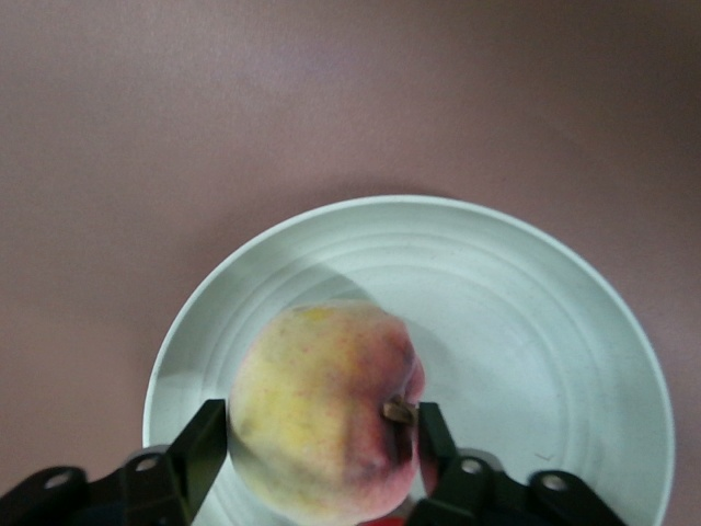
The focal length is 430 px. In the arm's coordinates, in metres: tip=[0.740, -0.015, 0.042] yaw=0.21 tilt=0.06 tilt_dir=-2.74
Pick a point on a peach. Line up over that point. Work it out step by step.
Peach: pixel (326, 389)
Going straight down, the gripper lands at: (325, 419)
Error right in the image ≈ 0.006 m
Error up in the image ≈ 0.026 m
Image right, in the arm's axes = (cos(yaw), sin(yaw)) = (cos(0.21), sin(0.21)) = (0.978, 0.208)
Image up, in the arm's axes = (-sin(yaw), cos(yaw)) = (-0.208, 0.978)
Move = error right · image right + error up · image up = 0.006 · (0.978, 0.208) + 0.026 · (-0.208, 0.978) = (0.000, 0.027) m
Goal = tip + move = (0.740, -0.015) + (0.000, 0.027) = (0.740, 0.012) m
Distance to move = √(0.000² + 0.027²) = 0.027 m
Lined up to begin with (within 0.02 m)? 0.027 ≥ 0.02, so no
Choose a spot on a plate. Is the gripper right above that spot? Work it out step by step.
Plate: pixel (543, 375)
Going straight down, the gripper lands at: (325, 419)
Error right in the image ≈ 0.099 m
Error up in the image ≈ 0.002 m
Image right, in the arm's axes = (cos(yaw), sin(yaw)) = (cos(0.21), sin(0.21)) = (0.978, 0.208)
Image up, in the arm's axes = (-sin(yaw), cos(yaw)) = (-0.208, 0.978)
Move = error right · image right + error up · image up = 0.099 · (0.978, 0.208) + 0.002 · (-0.208, 0.978) = (0.096, 0.023) m
Goal = tip + move = (0.740, -0.015) + (0.096, 0.023) = (0.836, 0.008) m
Distance to move = √(0.096² + 0.023²) = 0.099 m
Lined up (within 0.02 m)? 0.099 ≥ 0.02, so no
